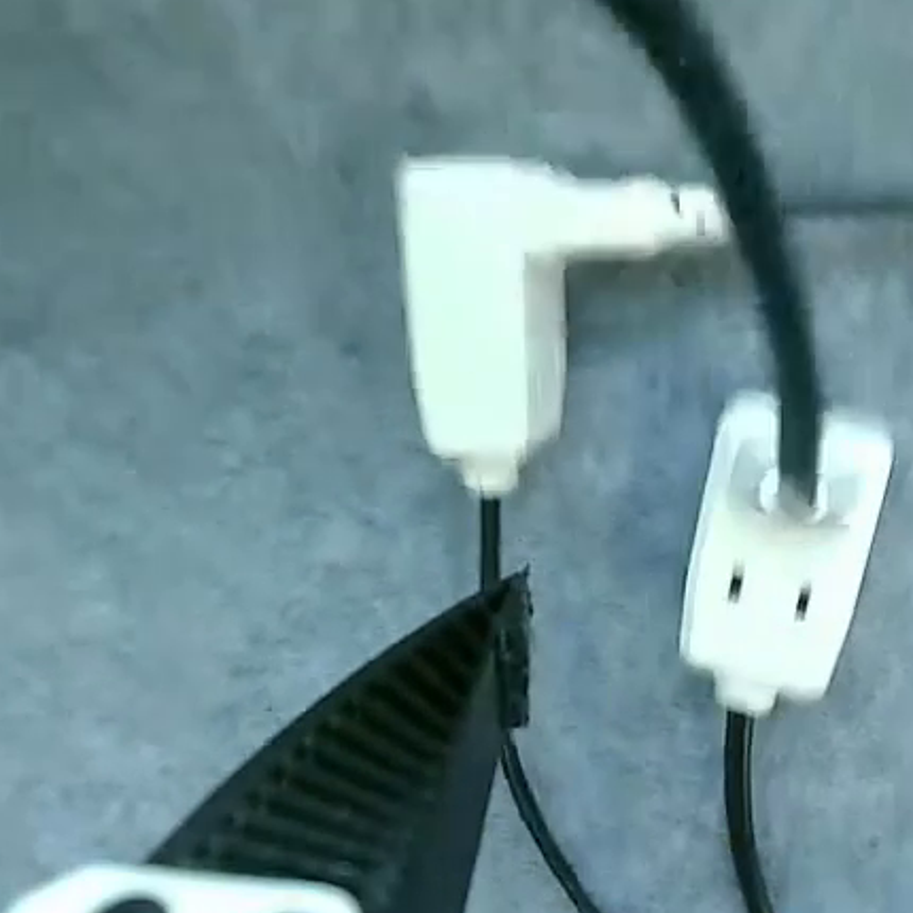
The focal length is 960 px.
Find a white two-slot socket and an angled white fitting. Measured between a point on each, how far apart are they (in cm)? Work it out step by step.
White two-slot socket: pixel (780, 548), depth ≈ 16.8 cm
Angled white fitting: pixel (483, 315), depth ≈ 16.1 cm
Difference in the image plane ≈ 6.5 cm
Depth difference = 16.8 − 16.1 = 0.7 cm
Total distance = √(difference in the image plane² + depth difference²) = √(6.5² + 0.7²) = 6.5 cm
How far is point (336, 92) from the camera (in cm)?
18.1
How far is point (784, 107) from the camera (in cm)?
16.6
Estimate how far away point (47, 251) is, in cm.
20.3
